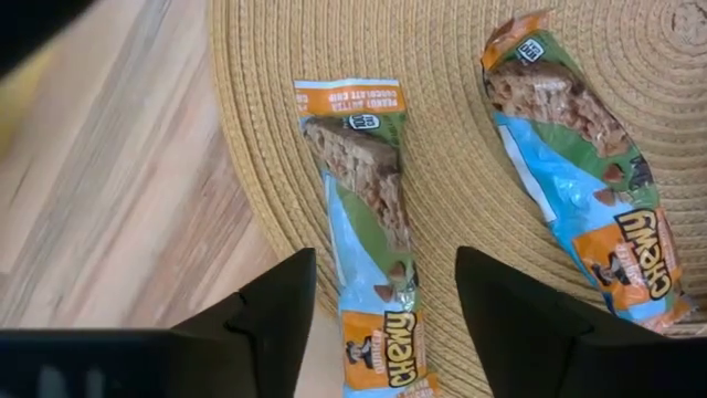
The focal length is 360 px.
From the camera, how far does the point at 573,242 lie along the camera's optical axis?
14.0 cm

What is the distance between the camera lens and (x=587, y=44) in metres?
0.15

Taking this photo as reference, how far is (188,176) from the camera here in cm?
16.1

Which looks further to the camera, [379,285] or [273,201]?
[273,201]

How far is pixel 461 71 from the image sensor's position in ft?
0.49

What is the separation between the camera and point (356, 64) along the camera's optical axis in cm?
15.6

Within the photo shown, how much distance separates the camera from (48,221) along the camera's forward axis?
16.7 cm

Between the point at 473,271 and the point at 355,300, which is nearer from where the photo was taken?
the point at 473,271

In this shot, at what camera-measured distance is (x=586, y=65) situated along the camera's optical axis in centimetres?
14.6

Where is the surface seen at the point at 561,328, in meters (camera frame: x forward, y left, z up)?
(0.060, -0.035, -0.022)

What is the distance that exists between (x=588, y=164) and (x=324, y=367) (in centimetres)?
14.0

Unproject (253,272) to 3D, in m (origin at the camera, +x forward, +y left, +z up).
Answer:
(0.162, 0.047, -0.032)

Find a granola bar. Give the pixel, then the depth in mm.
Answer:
[365, 199], 130 mm

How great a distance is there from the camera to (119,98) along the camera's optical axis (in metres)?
0.16

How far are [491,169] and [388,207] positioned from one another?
5.1cm

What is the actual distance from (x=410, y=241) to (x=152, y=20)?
145 millimetres

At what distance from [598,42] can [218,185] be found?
0.17 metres

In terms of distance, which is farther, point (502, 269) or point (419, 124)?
point (419, 124)
